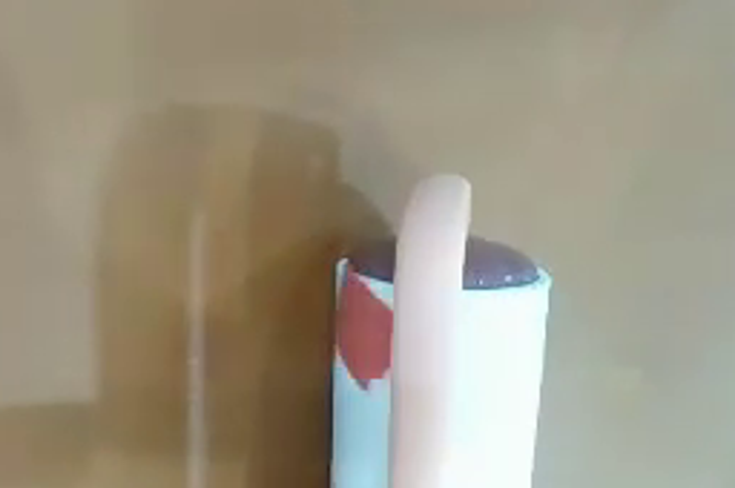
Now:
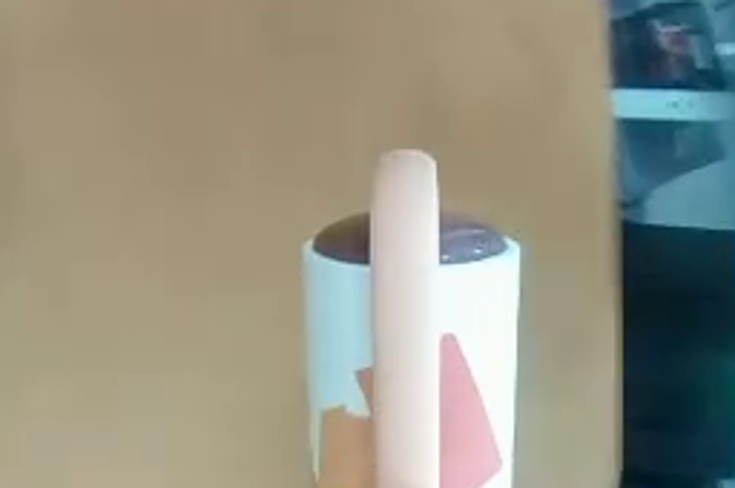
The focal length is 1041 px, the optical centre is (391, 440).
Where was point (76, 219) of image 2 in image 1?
[675, 376]
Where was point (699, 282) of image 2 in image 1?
out of view
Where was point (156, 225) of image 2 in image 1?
[707, 371]
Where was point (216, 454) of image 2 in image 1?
out of view
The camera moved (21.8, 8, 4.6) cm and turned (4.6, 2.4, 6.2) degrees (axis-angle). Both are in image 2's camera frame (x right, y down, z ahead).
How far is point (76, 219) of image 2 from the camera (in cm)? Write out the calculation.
In image 1: (675, 376)
Lens distortion: too large to triangulate
Estimated depth ≈ 37.8 cm
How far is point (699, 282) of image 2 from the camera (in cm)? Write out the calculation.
In image 1: out of view, so can't triangulate
Estimated depth ≈ 188.9 cm
